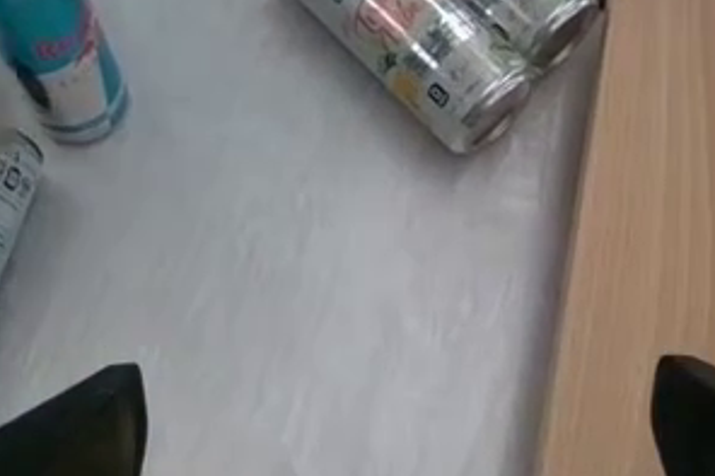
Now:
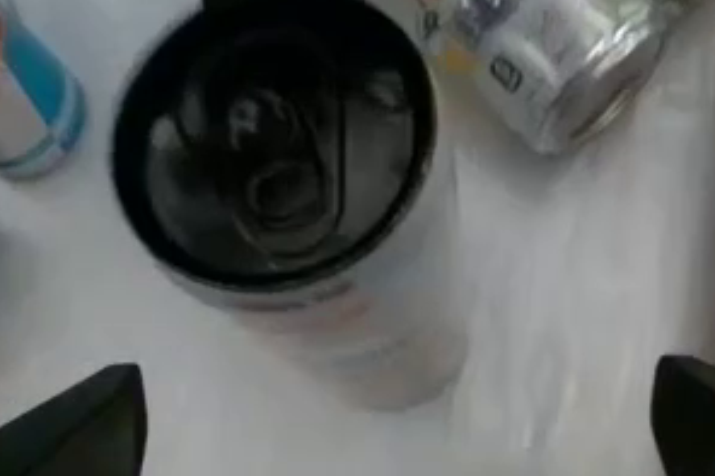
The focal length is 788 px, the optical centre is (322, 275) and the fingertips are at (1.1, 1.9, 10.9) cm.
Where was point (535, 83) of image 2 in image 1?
[455, 102]
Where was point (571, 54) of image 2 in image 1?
[477, 87]
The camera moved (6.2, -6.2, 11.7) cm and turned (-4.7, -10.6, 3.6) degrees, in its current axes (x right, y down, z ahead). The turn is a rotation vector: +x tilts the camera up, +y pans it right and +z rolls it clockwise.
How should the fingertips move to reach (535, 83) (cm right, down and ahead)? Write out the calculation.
Match in image 1: (455, 102)
Lens distortion: small
With the camera's turn undone = (455, 102) rotated by (4.7, 10.6, -3.6) degrees = (602, 9)
Shift in y = 9 - 83 = -74 px
Pixels from centre = 9 - 275 = -266 px
Depth = (focal length * move down - pixels from centre * move ahead) / shift = (788 * (-6.2) - (-266) * 11.7) / (-74) = (-4885.6 - (-3112.2)) / (-74) = -1773.4 / (-74) = 24.0 cm
Right of the camera = (x - centre x) * depth / focal length = (535 - 322) * 24.0 / 788 = 6.5 cm
Down from the camera = (y - centre y) * depth / focal length = (83 - 275) * 24.0 / 788 = -5.8 cm
Offset = (right, down, depth) - fingertips = (6.5, -5.8, 24.0) - (1.1, 1.9, 10.9) = (5.4, -7.7, 13.1) cm
Between the fingers? no
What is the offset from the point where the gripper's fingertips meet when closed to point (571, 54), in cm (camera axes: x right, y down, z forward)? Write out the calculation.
Match in image 1: (477, 87)
Lens distortion: small
With the camera's turn undone = (477, 87) rotated by (4.7, 10.6, -3.6) degrees = (626, -11)
Shift in y = -11 - 54 = -65 px
Pixels from centre = -11 - 275 = -286 px
Depth = (focal length * move down - pixels from centre * move ahead) / shift = (788 * (-6.2) - (-286) * 11.7) / (-65) = (-4885.6 - (-3346.2)) / (-65) = -1539.4 / (-65) = 23.7 cm
Right of the camera = (x - centre x) * depth / focal length = (571 - 322) * 23.7 / 788 = 7.5 cm
Down from the camera = (y - centre y) * depth / focal length = (54 - 275) * 23.7 / 788 = -6.6 cm
Offset = (right, down, depth) - fingertips = (7.5, -6.6, 23.7) - (1.1, 1.9, 10.9) = (6.4, -8.5, 12.8) cm
Between the fingers? no
